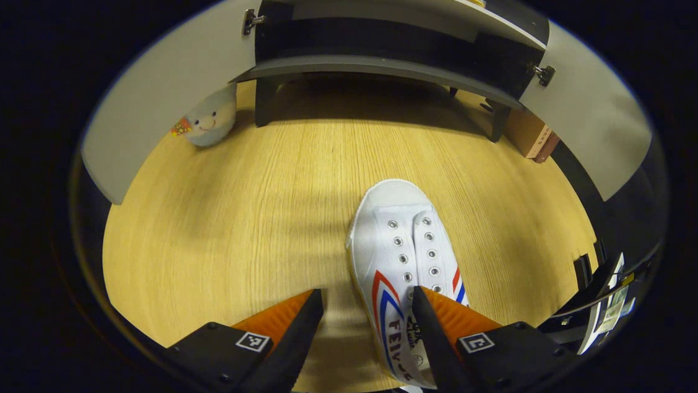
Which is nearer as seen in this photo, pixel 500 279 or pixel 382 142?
pixel 500 279

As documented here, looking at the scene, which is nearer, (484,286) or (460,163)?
(484,286)

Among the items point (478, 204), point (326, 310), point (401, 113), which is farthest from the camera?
point (401, 113)

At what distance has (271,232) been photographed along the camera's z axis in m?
0.18

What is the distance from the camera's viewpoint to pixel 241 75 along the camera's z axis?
189mm

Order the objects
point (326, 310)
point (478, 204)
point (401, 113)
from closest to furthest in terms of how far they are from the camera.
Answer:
point (326, 310) → point (478, 204) → point (401, 113)

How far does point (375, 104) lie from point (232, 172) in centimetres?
29.2

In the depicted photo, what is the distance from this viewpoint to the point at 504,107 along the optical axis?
10.08 inches

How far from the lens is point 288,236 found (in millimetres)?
184

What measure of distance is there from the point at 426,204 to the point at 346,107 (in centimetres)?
26.5

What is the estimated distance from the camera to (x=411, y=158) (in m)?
0.26

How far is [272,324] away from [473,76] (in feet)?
1.51

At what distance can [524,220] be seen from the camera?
207 mm

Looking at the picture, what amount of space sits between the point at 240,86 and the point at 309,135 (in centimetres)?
38.8

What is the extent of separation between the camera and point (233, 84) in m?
0.21

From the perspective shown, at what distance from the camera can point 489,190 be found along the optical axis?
0.24 meters

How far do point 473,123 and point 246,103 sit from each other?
0.51 metres

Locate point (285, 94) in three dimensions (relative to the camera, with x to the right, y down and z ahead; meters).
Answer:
(-0.144, -0.255, 0.367)

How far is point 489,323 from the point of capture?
0.07 meters

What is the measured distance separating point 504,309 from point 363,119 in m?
0.37

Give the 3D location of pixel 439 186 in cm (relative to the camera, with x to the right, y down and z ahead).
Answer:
(11.5, -1.5, 23.4)

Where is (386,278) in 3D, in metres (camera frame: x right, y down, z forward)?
(0.026, 0.067, 0.129)

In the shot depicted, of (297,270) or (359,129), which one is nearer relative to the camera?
(297,270)
